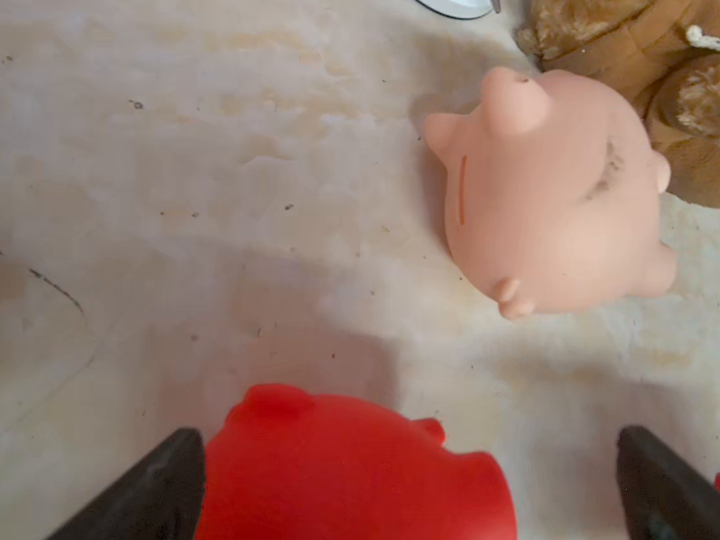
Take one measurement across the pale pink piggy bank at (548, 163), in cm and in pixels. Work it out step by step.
Actual size: about 9.8 cm
Edge pixels: (533, 78), (576, 310)
Size in pixels = sqrt((576 - 533)^2 + (310 - 78)^2) = 236 px
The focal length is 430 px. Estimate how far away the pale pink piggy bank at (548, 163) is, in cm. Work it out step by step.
Depth = focal length * actual size / size in pixels = 430 * 9.8 / 236 = 17.9 cm
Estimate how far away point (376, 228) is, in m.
0.233
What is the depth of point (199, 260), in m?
0.188
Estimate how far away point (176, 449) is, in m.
0.085
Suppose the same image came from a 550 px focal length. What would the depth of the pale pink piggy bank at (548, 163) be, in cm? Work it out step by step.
Depth = focal length * actual size / size in pixels = 550 * 9.8 / 236 = 22.8 cm
